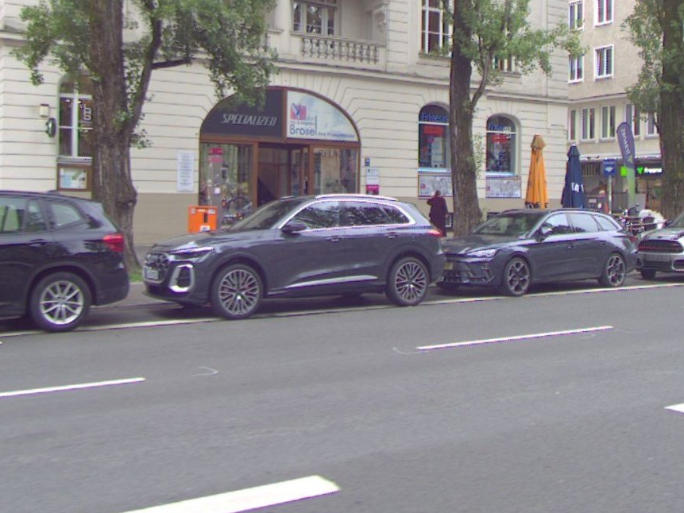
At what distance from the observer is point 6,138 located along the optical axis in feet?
64.7

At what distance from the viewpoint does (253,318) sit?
395 inches

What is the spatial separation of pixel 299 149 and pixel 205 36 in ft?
35.1

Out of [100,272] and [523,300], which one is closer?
[100,272]

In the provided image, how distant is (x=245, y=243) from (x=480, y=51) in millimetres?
11236

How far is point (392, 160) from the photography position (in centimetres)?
2644

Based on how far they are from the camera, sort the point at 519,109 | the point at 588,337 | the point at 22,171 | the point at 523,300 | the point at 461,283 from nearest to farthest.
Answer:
the point at 588,337 < the point at 523,300 < the point at 461,283 < the point at 22,171 < the point at 519,109

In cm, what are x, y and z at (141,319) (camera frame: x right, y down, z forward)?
(-252, 75, 980)

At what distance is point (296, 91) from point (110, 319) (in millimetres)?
15724

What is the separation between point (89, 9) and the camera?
14820 mm

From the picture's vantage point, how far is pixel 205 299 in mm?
11728

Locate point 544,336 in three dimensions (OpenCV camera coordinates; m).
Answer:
(2.17, 0.81, 8.68)

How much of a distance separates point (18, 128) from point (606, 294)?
49.3 ft

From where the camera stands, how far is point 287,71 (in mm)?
24010

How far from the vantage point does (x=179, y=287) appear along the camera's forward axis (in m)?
10.2

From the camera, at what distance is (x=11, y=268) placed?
8.82 m

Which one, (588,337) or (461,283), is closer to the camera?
(588,337)

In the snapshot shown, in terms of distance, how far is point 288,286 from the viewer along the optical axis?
1087 centimetres

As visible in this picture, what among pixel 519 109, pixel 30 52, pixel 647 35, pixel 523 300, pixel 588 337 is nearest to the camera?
pixel 588 337

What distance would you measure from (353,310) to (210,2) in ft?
20.9

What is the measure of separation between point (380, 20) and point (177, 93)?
7862 millimetres

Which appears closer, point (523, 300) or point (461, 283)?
point (523, 300)

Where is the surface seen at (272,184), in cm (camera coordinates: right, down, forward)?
(-250, -248, 2783)
